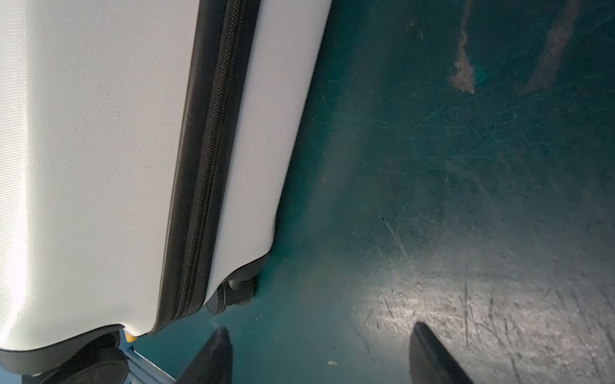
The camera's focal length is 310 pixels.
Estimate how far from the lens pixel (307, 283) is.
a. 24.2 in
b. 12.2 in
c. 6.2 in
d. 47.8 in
b.
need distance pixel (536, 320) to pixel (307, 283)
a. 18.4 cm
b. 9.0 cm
a.
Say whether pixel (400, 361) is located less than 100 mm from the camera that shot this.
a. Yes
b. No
b.
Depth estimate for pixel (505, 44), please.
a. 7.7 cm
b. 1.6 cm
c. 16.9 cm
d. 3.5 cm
c.
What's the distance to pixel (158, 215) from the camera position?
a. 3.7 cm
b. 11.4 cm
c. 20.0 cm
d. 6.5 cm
c.
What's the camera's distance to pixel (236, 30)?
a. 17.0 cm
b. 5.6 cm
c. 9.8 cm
a.
